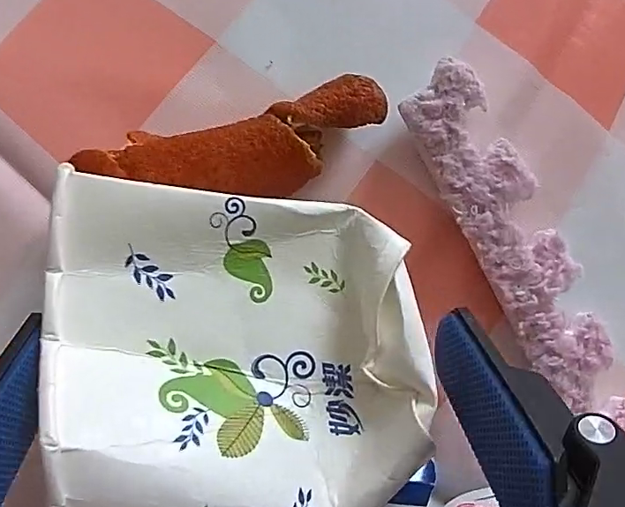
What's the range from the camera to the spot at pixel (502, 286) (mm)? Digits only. 137
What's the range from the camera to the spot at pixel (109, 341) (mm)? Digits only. 102
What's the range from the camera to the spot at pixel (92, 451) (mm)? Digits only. 85
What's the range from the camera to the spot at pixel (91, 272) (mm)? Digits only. 107
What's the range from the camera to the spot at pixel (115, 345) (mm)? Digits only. 102
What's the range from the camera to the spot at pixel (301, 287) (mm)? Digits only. 117
